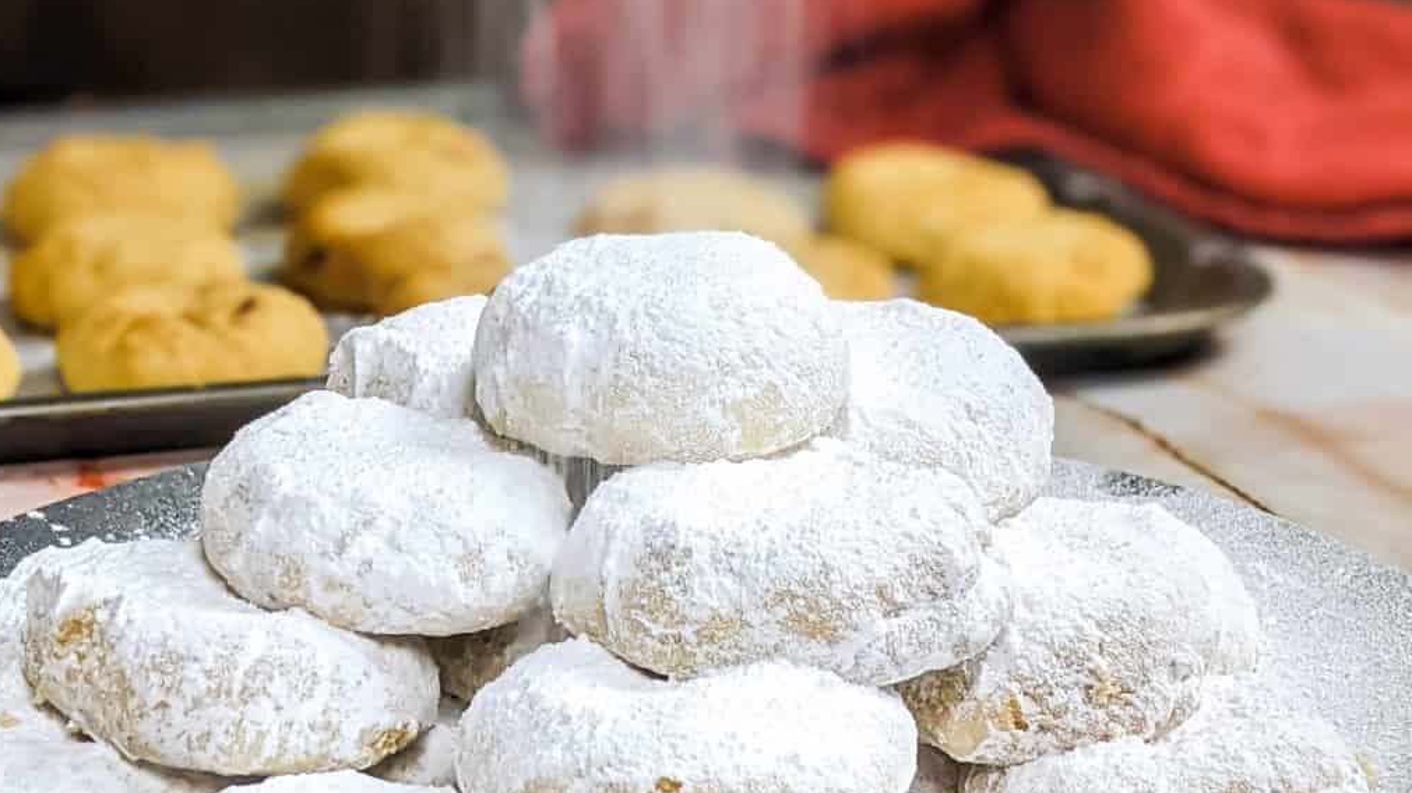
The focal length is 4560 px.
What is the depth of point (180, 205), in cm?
86.4
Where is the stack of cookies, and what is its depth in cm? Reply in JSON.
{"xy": [637, 682], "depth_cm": 53.4}
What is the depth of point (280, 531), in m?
0.548
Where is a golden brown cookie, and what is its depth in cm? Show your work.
Location: (193, 337)
Edge pixels: (56, 346), (327, 330)
Size in pixels = sqrt((327 - 56)**2 + (346 - 330)**2) = 271 px
True size ~ 4.6 cm
Distance = focal length * true size / size in pixels = 4560 * 4.6 / 271 = 77.4 cm
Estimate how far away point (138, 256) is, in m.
0.811
